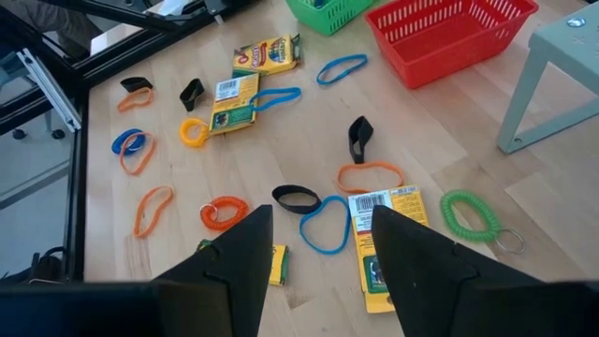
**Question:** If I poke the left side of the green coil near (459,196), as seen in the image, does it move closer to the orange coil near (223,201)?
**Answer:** no

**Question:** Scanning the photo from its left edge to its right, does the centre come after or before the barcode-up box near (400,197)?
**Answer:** before

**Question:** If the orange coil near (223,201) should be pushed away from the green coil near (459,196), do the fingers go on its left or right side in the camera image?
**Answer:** right

